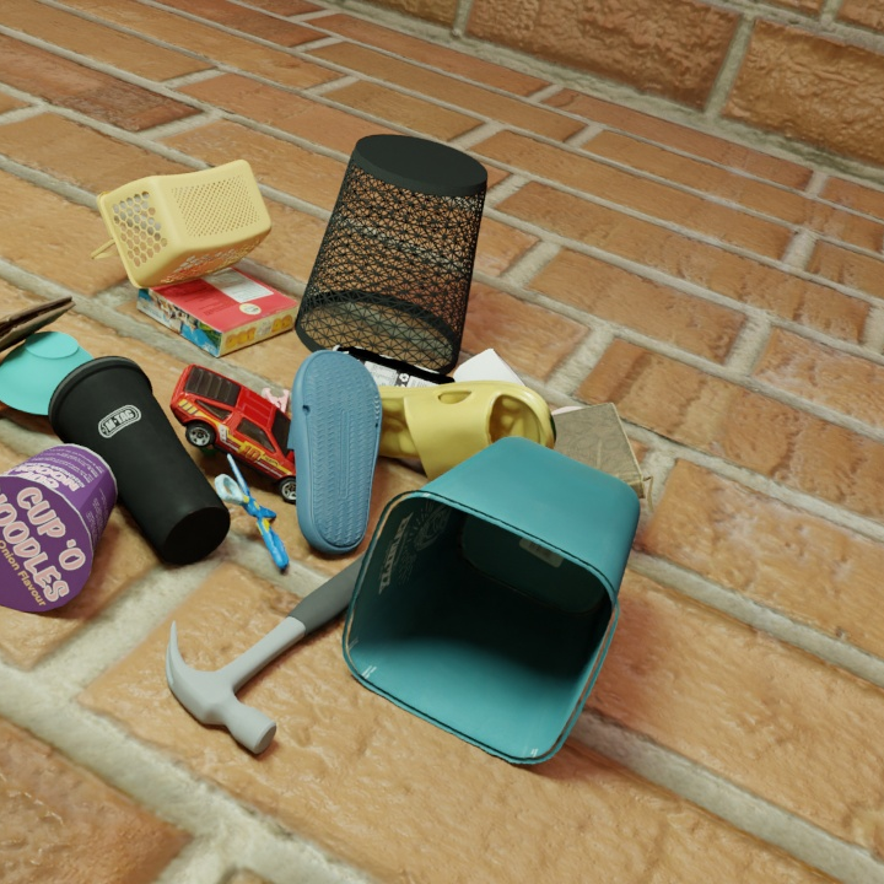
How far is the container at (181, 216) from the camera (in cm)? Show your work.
Opposite edges: (92, 254), (271, 218)
Actual span across the line of sight ~ 22.5 cm
Span in pixels = sqrt((271 - 92)**2 + (254 - 218)**2) = 183 px
Focal length ~ 1130 px
Depth = focal length * actual span / span in pixels = 1130 * 22.5 / 183 = 138.9 cm
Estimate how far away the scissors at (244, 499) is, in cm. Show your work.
Opposite edges: (217, 475), (288, 567)
Actual span across the line of sight ~ 10.7 cm
Span in pixels = sqrt((288 - 217)**2 + (567 - 475)**2) = 116 px
Depth = focal length * actual span / span in pixels = 1130 * 10.7 / 116 = 104.2 cm
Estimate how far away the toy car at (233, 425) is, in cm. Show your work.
Opposite edges: (174, 388), (294, 461)
Actual span across the line of sight ~ 14.1 cm
Span in pixels = sqrt((294 - 174)**2 + (461 - 388)**2) = 140 px
Depth = focal length * actual span / span in pixels = 1130 * 14.1 / 140 = 113.8 cm
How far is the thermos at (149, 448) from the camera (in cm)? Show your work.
Opposite edges: (72, 370), (219, 545)
Actual span across the line of sight ~ 21.5 cm
Span in pixels = sqrt((219 - 72)**2 + (545 - 370)**2) = 229 px
Depth = focal length * actual span / span in pixels = 1130 * 21.5 / 229 = 106.1 cm
